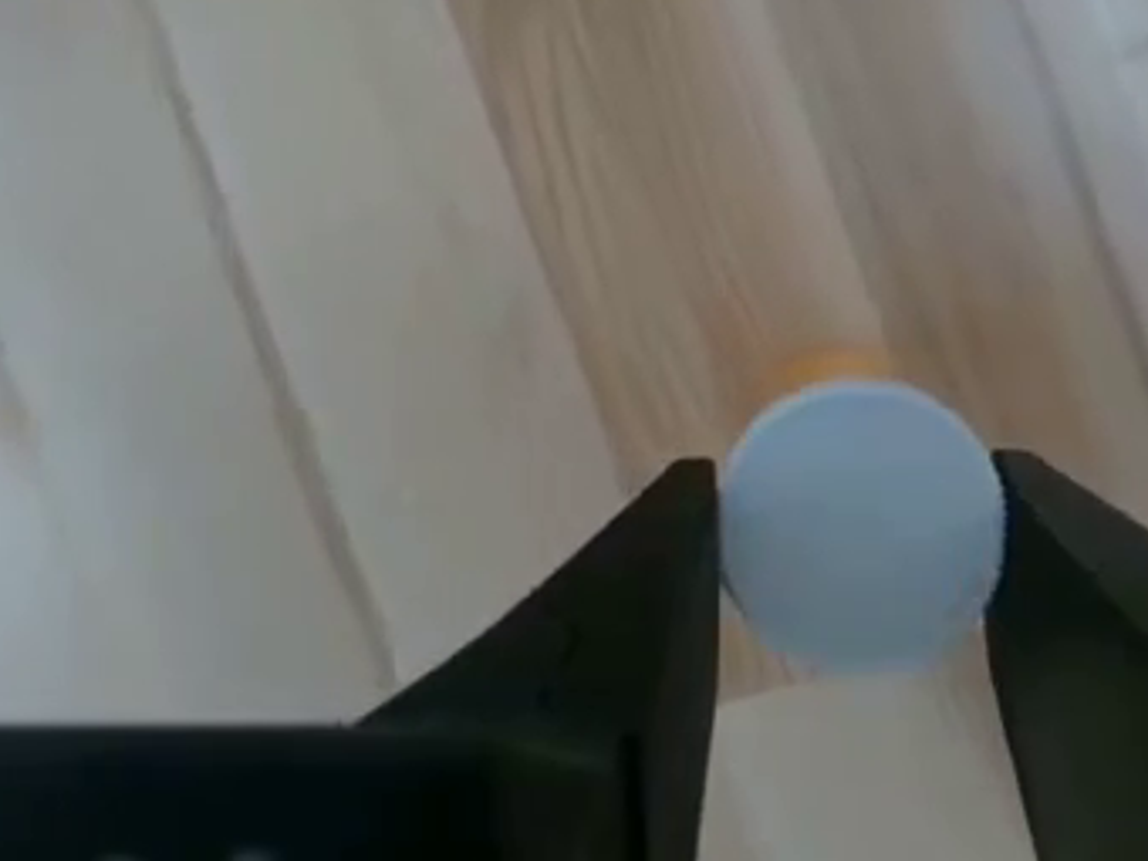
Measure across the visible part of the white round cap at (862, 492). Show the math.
Real span ≈ 2.5 cm
Edges: (862, 383), (862, 670)
Span in pixels = 670 - 383 = 287 px
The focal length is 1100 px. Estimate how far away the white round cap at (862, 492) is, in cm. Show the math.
Distance = focal length * real span / span in pixels = 1100 * 2.5 / 287 = 9.6 cm
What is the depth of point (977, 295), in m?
0.159
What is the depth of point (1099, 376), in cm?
15.8
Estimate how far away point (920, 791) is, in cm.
16.5
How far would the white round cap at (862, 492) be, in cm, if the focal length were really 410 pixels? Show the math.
Distance = focal length * real span / span in pixels = 410 * 2.5 / 287 = 3.6 cm
